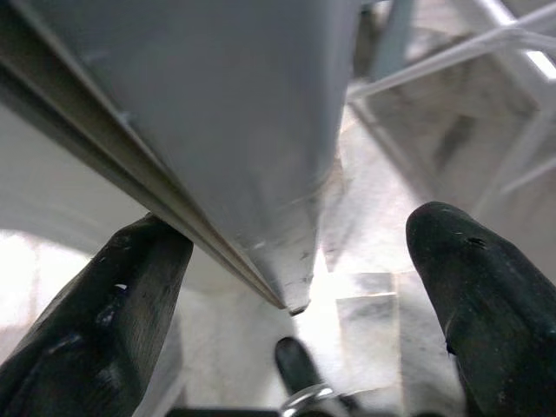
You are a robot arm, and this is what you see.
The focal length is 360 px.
The spot at pixel <337, 233> lies at roughly seventy-one centimetres from the camera.
The spot at pixel <151, 193> is at a depth of seven centimetres.
The camera is separated from the spot at pixel <127, 85> by five centimetres.
